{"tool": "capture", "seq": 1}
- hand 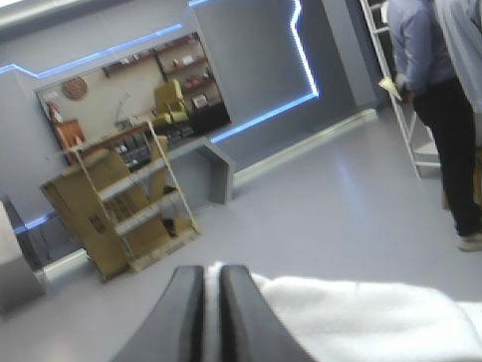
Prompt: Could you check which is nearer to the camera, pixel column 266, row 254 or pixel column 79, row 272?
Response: Pixel column 266, row 254

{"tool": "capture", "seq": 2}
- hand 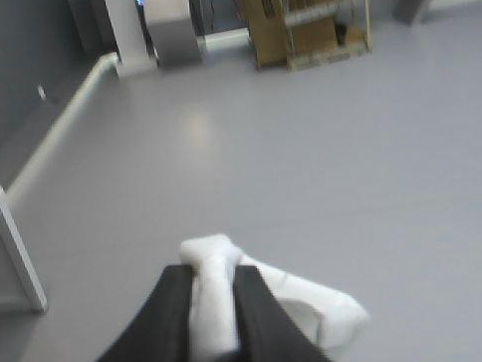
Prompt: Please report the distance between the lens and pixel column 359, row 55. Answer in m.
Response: 4.30 m

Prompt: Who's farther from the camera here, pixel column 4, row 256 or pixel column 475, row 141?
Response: Pixel column 475, row 141

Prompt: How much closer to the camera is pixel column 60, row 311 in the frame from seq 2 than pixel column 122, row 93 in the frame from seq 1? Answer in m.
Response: 3.22 m

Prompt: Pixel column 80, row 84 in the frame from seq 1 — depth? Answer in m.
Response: 5.26 m

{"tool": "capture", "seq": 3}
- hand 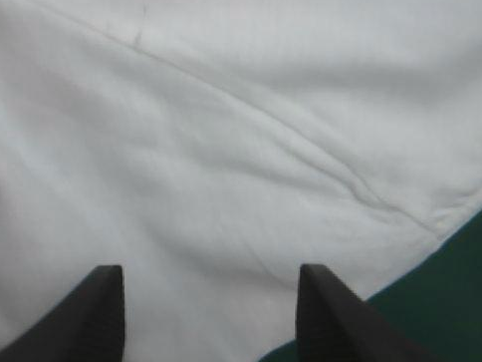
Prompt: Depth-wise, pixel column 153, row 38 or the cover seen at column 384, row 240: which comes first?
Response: Pixel column 153, row 38

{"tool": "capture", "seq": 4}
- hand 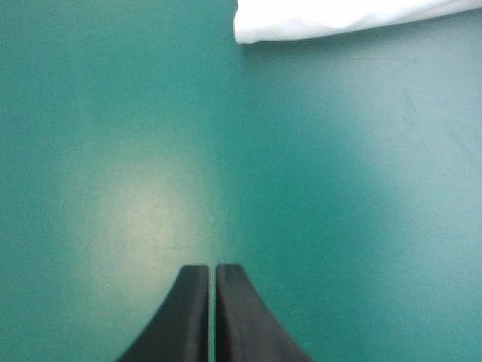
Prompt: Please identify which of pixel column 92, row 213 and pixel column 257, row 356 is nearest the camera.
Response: Pixel column 257, row 356

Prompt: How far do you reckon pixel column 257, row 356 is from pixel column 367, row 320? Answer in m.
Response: 0.21 m

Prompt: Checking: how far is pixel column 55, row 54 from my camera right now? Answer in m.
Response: 0.29 m

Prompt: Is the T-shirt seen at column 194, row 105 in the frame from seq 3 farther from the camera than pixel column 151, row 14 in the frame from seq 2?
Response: No

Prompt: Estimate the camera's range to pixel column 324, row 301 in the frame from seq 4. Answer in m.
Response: 0.27 m

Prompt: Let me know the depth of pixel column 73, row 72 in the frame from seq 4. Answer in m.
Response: 0.29 m

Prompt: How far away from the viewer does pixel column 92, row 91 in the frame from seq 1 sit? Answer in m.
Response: 5.31 m

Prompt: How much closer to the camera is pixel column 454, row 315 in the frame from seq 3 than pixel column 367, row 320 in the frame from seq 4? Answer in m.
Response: 0.10 m

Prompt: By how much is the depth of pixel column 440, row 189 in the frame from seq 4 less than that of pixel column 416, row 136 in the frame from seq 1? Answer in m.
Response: 3.92 m

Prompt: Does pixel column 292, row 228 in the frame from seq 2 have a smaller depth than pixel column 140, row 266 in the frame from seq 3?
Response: No

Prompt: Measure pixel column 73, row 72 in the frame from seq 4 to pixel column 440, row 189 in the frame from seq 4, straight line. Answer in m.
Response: 0.22 m

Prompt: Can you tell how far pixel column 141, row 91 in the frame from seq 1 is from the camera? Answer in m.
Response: 5.48 m

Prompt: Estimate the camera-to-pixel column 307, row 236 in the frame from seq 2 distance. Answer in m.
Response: 2.35 m

